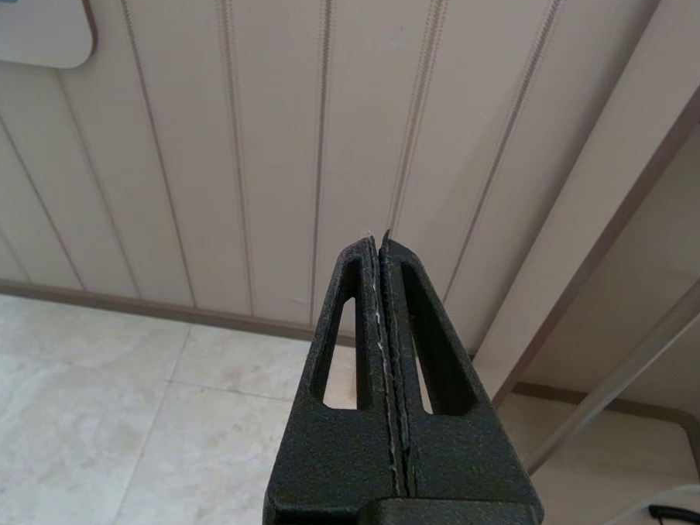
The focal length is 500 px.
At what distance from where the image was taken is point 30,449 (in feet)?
2.779

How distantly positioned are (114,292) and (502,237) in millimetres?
765

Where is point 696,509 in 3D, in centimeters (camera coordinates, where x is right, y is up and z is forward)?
(61.6, -44.0, 90.3)

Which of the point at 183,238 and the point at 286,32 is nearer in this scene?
the point at 286,32

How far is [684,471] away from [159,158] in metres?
1.076

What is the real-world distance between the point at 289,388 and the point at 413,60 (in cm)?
65.3

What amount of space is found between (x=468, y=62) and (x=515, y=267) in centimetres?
36.5

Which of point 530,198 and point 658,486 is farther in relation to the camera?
point 658,486

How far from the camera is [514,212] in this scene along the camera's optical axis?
75.6cm

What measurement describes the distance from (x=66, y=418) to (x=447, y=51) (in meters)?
0.867

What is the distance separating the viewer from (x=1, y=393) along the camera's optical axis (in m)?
0.909

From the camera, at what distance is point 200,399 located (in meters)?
0.936

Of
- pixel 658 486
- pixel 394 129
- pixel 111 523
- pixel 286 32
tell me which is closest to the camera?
pixel 286 32

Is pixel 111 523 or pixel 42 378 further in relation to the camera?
pixel 42 378

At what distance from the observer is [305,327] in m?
1.050

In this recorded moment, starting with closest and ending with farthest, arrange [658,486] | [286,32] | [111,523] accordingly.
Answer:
[286,32], [111,523], [658,486]

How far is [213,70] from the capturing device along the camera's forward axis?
644 mm

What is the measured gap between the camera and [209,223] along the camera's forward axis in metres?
0.847

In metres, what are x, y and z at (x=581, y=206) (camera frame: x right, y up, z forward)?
(0.275, 0.066, 0.609)

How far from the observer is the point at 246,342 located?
1.030m

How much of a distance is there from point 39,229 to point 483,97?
2.593 feet

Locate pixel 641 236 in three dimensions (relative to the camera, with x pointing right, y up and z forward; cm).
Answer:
(41.3, 3.6, 72.6)

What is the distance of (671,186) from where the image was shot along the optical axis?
0.667m
